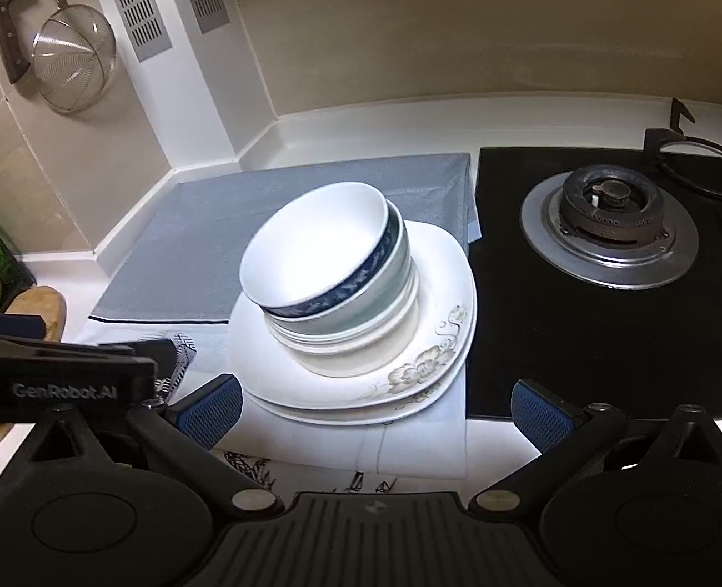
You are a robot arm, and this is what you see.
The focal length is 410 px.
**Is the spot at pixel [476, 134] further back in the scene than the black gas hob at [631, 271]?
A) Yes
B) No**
A

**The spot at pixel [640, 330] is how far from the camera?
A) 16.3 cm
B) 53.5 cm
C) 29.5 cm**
C

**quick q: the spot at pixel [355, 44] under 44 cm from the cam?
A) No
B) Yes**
A

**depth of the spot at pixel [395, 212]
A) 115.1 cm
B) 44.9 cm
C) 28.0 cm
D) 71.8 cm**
C

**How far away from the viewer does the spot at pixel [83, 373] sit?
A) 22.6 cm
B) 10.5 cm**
B

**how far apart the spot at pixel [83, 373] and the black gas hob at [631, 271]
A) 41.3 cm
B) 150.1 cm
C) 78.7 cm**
A

